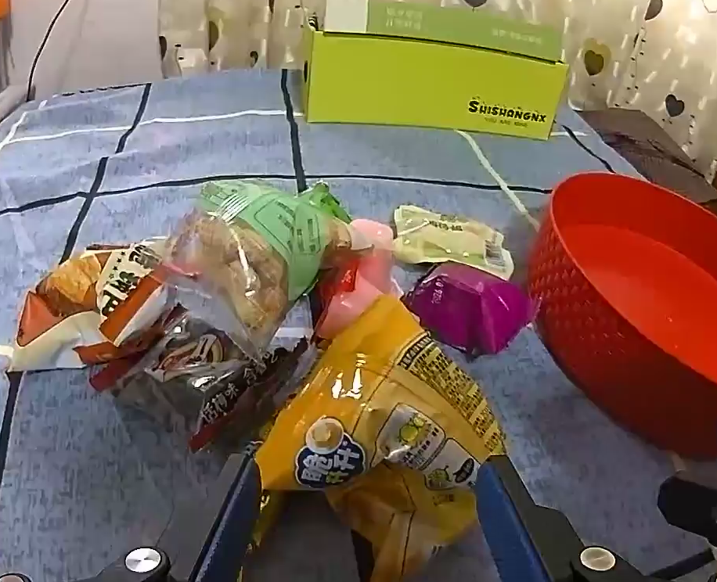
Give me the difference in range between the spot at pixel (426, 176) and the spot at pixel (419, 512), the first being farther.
0.240 m
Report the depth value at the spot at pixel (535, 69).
0.443 m
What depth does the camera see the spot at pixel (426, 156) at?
0.417 m
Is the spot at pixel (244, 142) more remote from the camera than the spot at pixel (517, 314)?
yes
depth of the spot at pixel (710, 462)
0.200 m
